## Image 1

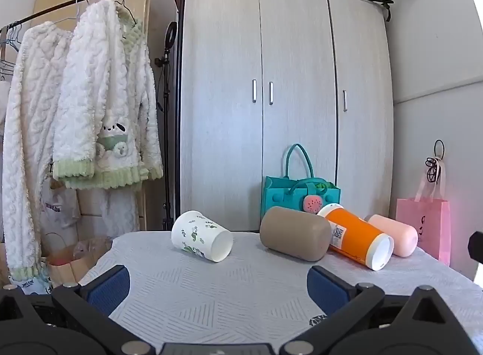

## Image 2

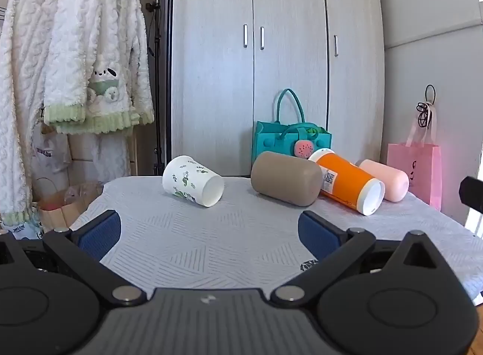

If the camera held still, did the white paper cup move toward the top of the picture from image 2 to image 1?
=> no
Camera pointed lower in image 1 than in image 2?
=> no
